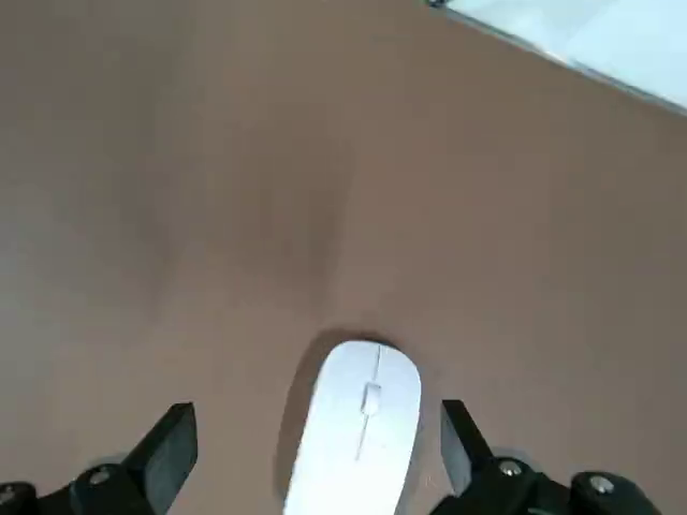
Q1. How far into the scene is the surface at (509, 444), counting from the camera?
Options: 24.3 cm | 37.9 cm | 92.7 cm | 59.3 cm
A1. 24.3 cm

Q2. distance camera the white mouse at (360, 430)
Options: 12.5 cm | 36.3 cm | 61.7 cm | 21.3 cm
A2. 21.3 cm

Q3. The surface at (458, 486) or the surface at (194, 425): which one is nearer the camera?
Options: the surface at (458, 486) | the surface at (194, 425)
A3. the surface at (458, 486)

